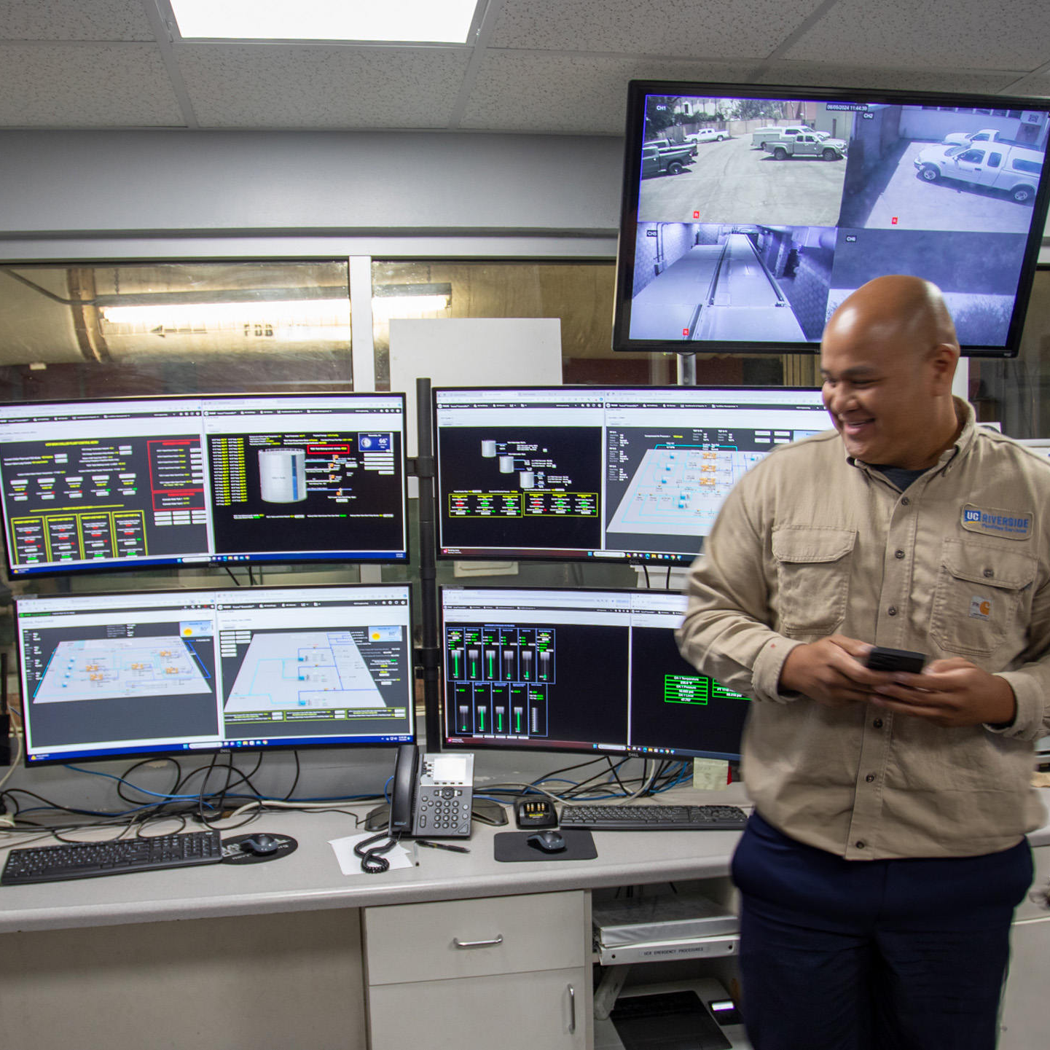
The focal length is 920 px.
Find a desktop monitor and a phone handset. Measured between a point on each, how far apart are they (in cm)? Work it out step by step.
Desktop monitor: pixel (824, 210), depth ≈ 171.3 cm
Phone handset: pixel (394, 815), depth ≈ 162.5 cm
Offset in the image plane ≈ 135.7 cm
Depth offset = 171.3 - 162.5 = 8.8 cm
Straight-line distance = √(offset in the image plane² + depth offset²) = √(135.7² + 8.8²) = 136.0 cm
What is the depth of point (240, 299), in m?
2.010
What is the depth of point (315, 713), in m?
1.721
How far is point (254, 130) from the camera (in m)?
1.900
